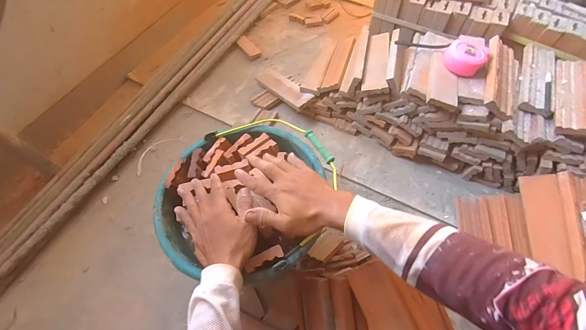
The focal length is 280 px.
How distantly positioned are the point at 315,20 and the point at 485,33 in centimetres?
56.8

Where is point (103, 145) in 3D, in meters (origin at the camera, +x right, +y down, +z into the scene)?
(-0.525, -0.053, 0.772)

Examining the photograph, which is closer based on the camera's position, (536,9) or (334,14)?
(536,9)

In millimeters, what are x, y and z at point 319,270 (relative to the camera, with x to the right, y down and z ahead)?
(49, 199, 529)

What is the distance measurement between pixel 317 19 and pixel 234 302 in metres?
1.029

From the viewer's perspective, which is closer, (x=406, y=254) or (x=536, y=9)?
(x=406, y=254)

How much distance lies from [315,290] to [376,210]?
215 mm

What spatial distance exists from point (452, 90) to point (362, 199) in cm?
40.6

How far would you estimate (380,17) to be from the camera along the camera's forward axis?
2.715 feet

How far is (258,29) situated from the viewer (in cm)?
105.6

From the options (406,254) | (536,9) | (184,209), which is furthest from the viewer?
(536,9)

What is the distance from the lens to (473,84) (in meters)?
0.633

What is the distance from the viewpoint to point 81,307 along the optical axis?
607 millimetres

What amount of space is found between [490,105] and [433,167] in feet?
0.725

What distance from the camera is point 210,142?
0.549 meters

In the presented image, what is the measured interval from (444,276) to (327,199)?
0.516ft

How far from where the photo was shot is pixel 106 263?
66.8cm

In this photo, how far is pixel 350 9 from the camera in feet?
3.562

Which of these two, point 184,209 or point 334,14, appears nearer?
point 184,209

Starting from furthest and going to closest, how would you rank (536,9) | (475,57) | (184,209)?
(536,9), (475,57), (184,209)

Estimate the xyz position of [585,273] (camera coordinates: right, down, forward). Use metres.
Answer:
(0.504, 0.188, 0.491)

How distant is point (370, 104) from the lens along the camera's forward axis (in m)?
0.710

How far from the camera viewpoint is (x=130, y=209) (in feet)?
2.461
